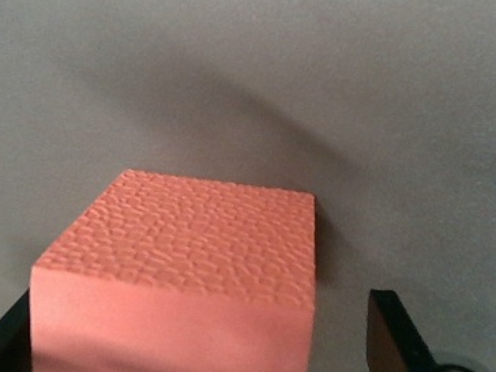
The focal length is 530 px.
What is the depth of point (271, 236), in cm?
13.8
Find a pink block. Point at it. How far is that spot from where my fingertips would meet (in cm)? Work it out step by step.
Where the fingertips would meet: pixel (213, 315), depth ≈ 16.4 cm
Pink block: pixel (175, 295), depth ≈ 11.2 cm
Forward = object depth - fingertip depth = 11.2 - 16.4 = -5.2 cm
Right of the fingertips ≈ -0.5 cm
Down from the fingertips ≈ -2.4 cm
Straight-line distance = √(forward² + right² + down²) = √((-5.2)² + (-0.5)² + (-2.4)²) = 5.7 cm
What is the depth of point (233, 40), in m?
0.156
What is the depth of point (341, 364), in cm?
17.8
